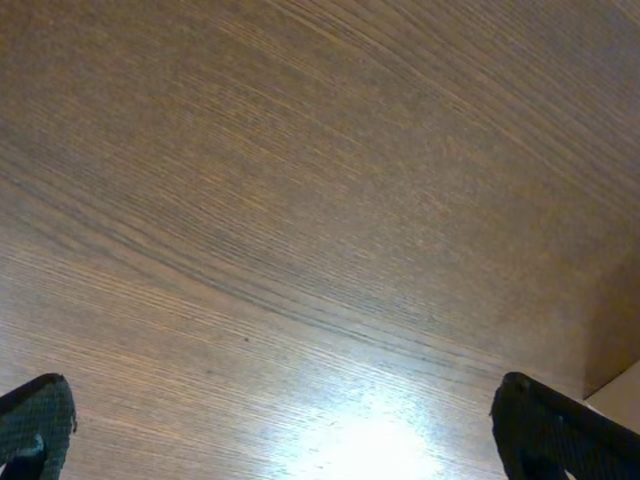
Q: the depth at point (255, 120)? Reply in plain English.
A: Approximately 24.5 cm.
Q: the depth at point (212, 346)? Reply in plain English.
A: Approximately 27.2 cm.
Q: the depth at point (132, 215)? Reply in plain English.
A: Approximately 23.9 cm.
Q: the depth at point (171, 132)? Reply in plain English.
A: Approximately 23.3 cm.
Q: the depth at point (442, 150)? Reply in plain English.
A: Approximately 28.2 cm.
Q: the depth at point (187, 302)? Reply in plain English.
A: Approximately 26.0 cm.
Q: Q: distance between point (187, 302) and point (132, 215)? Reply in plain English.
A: Straight line: 6.2 cm.
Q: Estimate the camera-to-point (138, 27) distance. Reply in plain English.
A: Estimated at 21.6 cm.
